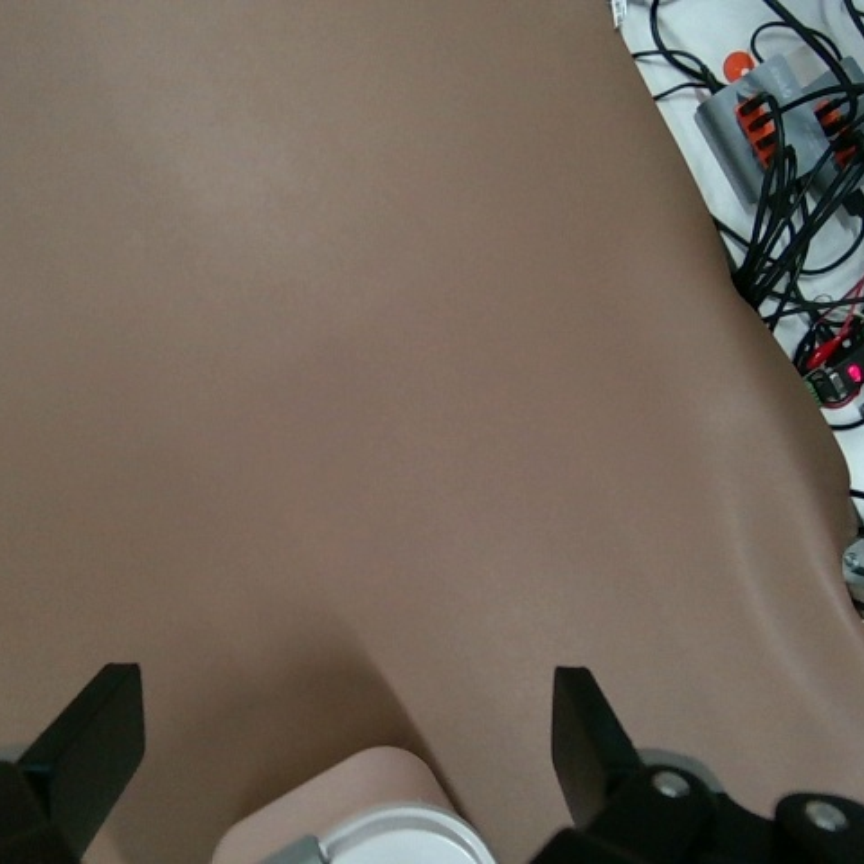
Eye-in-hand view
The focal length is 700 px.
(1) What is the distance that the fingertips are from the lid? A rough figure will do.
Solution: around 313 mm
